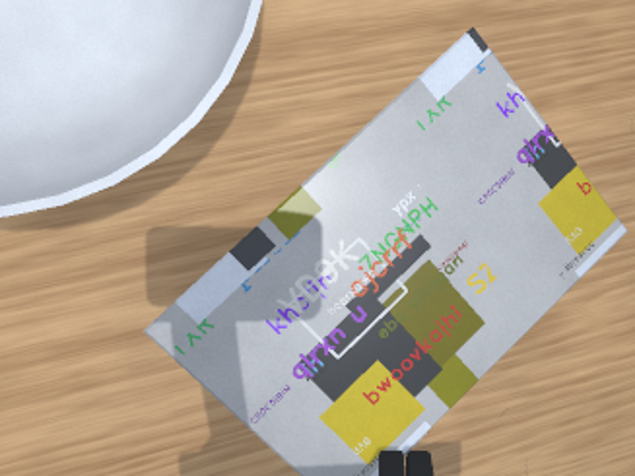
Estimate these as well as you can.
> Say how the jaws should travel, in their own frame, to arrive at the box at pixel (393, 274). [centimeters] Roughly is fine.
left 0 / up 6 / forward 1
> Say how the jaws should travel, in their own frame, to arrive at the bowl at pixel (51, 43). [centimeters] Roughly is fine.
left 13 / up 13 / forward 8
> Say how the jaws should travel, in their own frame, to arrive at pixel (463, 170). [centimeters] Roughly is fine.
right 2 / up 9 / forward 3
